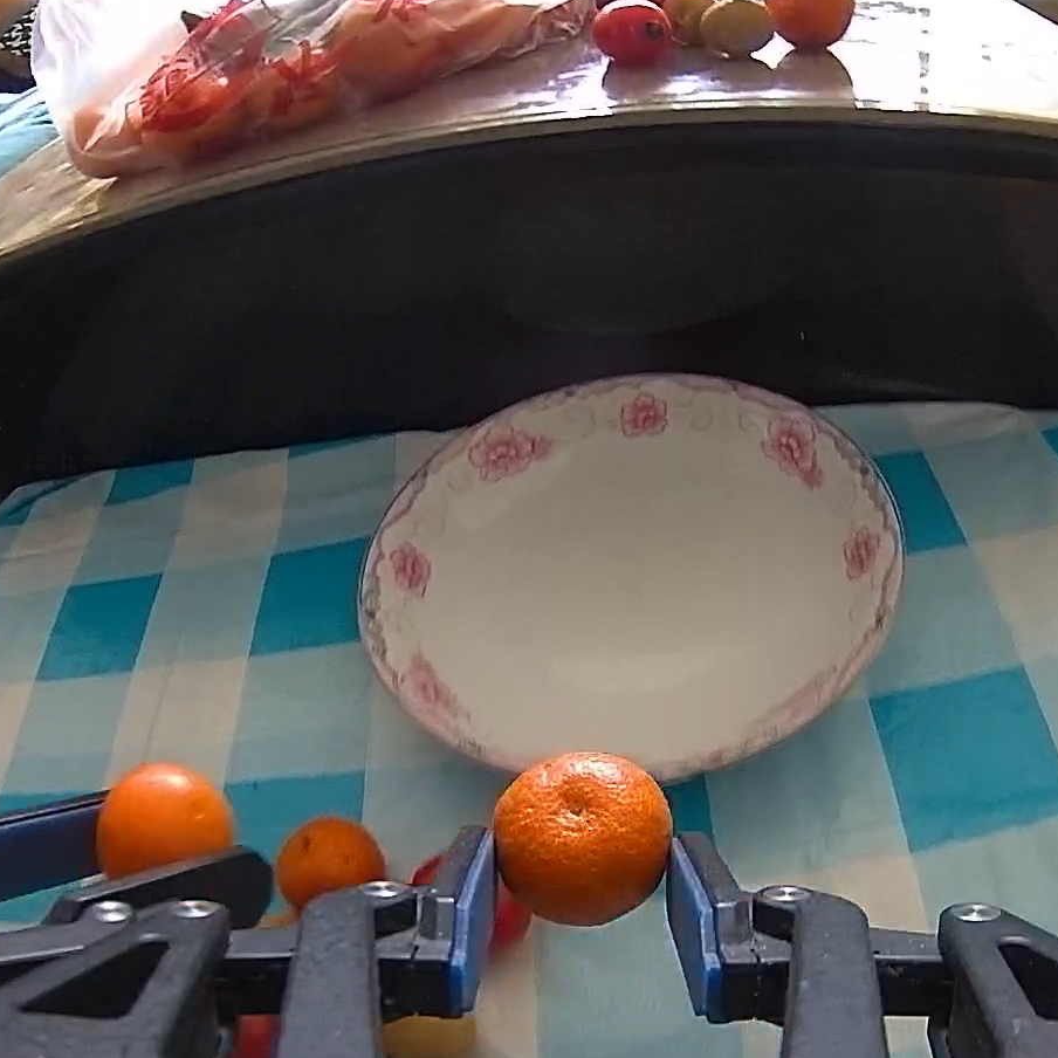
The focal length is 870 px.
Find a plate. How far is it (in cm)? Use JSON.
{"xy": [636, 585], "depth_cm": 31.0}
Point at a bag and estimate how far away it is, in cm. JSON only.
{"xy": [290, 12], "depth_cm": 25.9}
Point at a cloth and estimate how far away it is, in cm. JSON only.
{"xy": [162, 609], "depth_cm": 35.1}
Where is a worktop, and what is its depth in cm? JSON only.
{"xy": [922, 105], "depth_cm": 23.0}
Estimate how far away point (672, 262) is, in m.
0.31
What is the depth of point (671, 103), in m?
0.25
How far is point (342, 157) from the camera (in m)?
0.27
